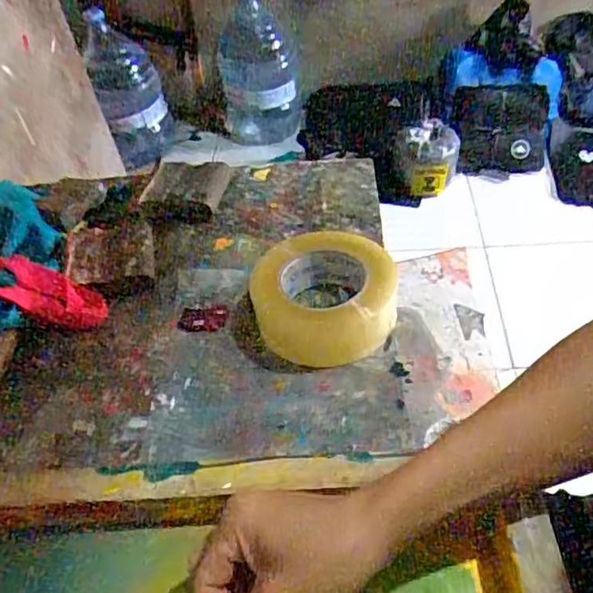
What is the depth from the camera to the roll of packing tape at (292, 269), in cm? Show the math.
Edges: (249, 299), (397, 299)
Real size across the view ≈ 13.8 cm
Size in the image = 397 - 249 = 148 px
Focal length ≈ 610 px
Distance from the camera = focal length * real size / size in the image = 610 * 13.8 / 148 = 56.9 cm
